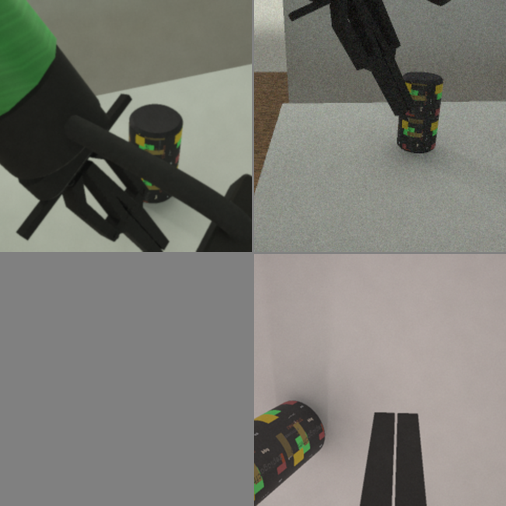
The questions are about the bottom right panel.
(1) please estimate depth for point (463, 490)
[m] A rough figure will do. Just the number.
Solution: 0.28
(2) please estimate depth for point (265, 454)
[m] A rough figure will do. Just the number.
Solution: 0.26
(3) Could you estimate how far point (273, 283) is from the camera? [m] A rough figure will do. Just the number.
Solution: 0.30
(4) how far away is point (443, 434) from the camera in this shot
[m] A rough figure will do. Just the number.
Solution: 0.27
